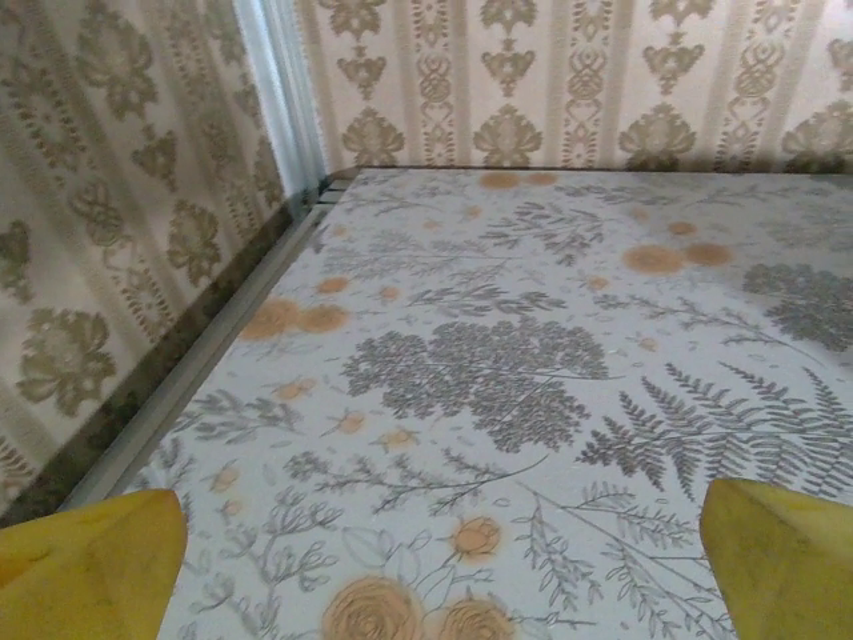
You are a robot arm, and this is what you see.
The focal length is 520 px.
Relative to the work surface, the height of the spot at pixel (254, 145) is 0.05 m.
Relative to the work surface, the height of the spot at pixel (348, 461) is 0.00 m.
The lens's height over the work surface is 0.22 m.
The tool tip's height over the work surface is 0.13 m.
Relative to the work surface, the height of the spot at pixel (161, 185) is 0.07 m.
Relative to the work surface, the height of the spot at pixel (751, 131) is 0.03 m.
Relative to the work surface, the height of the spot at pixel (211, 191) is 0.04 m.
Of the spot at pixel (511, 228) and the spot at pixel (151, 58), the spot at pixel (151, 58) is higher.
